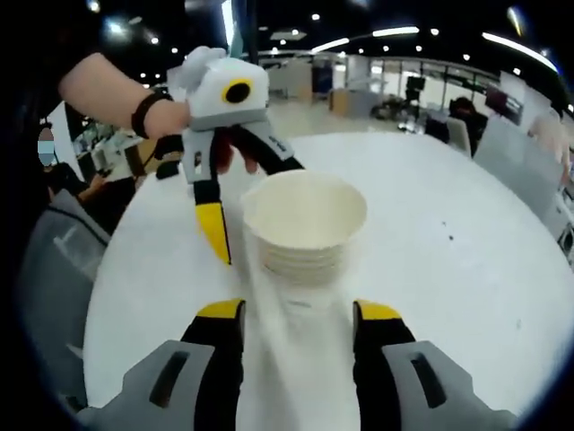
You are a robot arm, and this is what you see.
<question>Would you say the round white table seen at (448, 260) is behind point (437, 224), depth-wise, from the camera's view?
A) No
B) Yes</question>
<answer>A) No</answer>
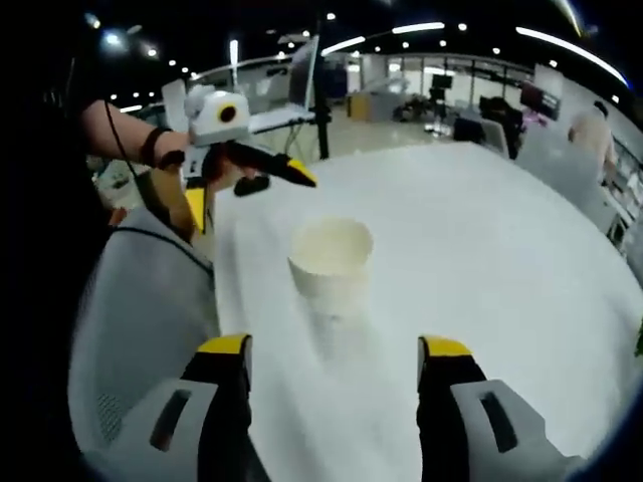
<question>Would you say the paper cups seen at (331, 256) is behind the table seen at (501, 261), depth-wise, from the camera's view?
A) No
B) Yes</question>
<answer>A) No</answer>
